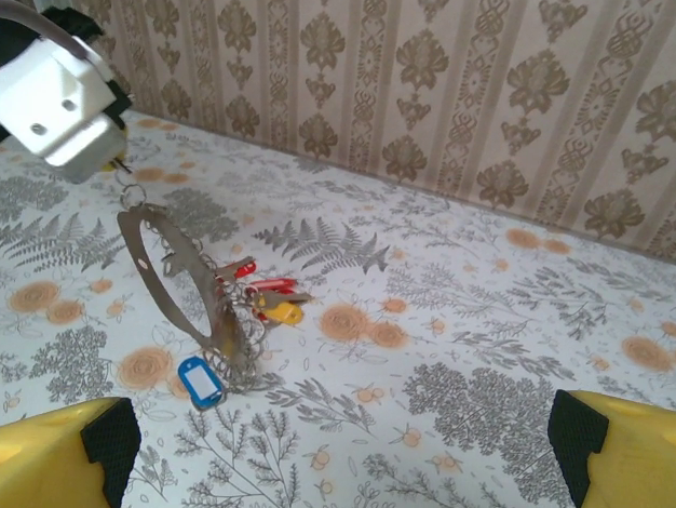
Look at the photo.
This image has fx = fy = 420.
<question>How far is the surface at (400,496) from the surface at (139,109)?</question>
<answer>Just about 793 mm.</answer>
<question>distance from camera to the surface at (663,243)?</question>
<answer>It's 532 mm away.</answer>
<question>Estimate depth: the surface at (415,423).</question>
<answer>321 mm.</answer>
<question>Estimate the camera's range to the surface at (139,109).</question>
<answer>Estimated at 794 mm.</answer>
